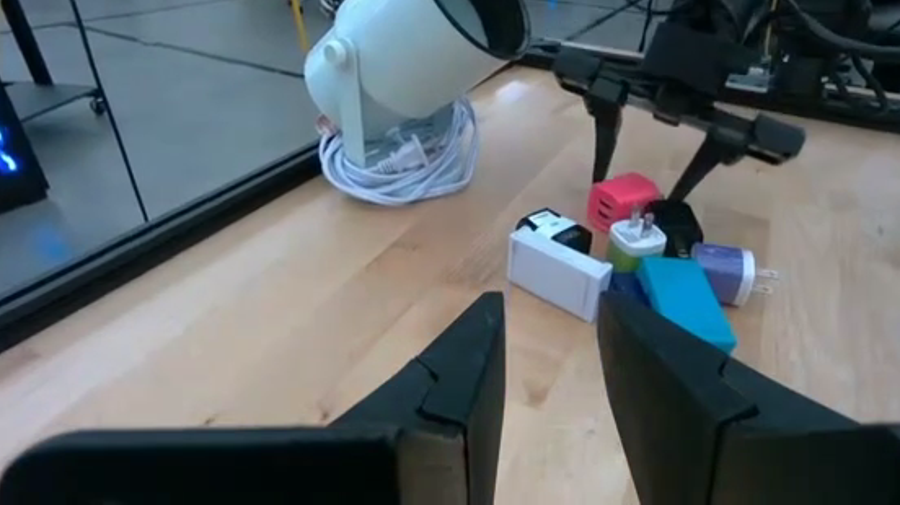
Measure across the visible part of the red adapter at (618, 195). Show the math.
Real size ≈ 5.1 cm
Edge pixels: (587, 216), (646, 178)
Apparent size = √((646 − 587)² + (216 − 178)²) = 70 px
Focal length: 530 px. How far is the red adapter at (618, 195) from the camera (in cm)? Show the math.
Distance = focal length × real size ÷ apparent size = 530 × 5.1 ÷ 70 = 38.6 cm
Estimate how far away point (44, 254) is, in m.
1.70
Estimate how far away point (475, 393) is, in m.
0.07
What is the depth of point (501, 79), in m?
0.69
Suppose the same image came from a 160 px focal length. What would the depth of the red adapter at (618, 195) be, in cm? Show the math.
Distance = focal length × real size ÷ apparent size = 160 × 5.1 ÷ 70 = 11.7 cm
